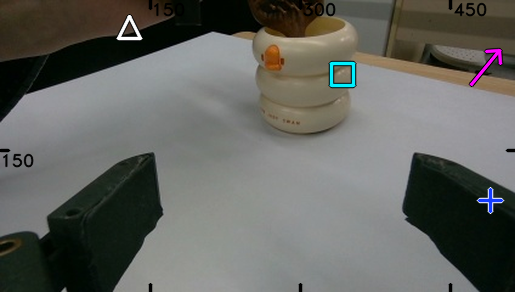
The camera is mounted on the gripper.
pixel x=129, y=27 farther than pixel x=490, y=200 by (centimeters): 16
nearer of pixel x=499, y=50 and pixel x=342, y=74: pixel x=342, y=74
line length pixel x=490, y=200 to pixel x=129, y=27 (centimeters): 26
